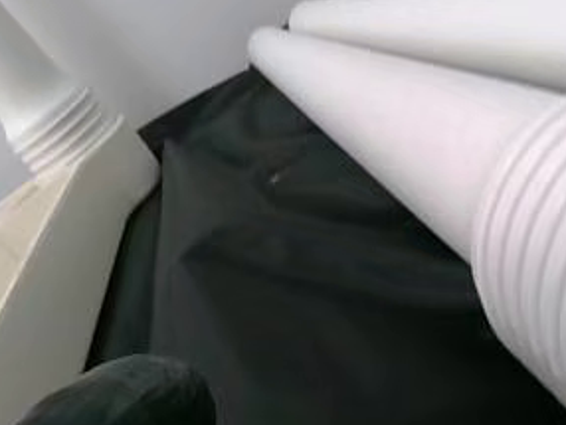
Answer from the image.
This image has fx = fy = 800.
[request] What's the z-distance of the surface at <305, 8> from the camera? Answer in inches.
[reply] ~15.9 inches
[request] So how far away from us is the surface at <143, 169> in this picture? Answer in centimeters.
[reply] ~42.4 centimeters
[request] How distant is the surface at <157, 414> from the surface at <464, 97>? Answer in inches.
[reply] ~3.5 inches
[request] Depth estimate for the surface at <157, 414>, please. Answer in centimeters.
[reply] ~8.4 centimeters
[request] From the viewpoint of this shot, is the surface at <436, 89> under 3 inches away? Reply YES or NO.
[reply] NO
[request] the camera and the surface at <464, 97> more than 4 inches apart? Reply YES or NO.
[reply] YES
